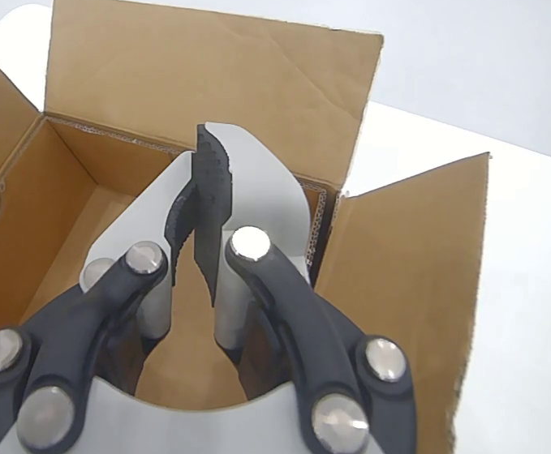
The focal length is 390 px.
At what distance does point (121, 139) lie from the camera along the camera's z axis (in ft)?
1.13

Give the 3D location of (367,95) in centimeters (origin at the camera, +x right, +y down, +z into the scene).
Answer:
(6.8, -9.8, 29.2)

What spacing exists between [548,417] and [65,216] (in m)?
0.54

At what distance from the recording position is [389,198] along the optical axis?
27.1cm

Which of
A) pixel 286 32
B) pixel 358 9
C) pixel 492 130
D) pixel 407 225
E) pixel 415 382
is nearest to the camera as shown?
pixel 415 382

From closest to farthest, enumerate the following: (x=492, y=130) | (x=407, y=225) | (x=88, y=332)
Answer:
1. (x=88, y=332)
2. (x=407, y=225)
3. (x=492, y=130)

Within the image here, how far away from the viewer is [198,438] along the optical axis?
65 mm

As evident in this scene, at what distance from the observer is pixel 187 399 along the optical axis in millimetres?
412

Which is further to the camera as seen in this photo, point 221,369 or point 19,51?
point 19,51

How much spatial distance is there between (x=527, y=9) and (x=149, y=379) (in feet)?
5.93

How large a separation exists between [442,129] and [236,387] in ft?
1.32

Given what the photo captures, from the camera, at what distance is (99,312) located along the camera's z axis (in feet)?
0.25

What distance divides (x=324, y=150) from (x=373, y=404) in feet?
0.84

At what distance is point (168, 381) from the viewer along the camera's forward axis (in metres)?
0.42

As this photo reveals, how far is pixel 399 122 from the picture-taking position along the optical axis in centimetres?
53.5

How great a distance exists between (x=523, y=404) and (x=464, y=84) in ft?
3.88

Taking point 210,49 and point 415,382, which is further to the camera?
point 210,49

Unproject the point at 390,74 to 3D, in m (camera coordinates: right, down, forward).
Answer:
(0.395, -0.520, 1.343)

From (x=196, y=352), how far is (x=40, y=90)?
480 millimetres

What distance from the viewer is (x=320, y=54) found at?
289 mm

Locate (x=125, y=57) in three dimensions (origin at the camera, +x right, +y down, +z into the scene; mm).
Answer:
(-137, -153, 318)

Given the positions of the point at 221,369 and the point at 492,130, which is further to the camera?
the point at 492,130

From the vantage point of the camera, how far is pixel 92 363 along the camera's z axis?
0.231ft
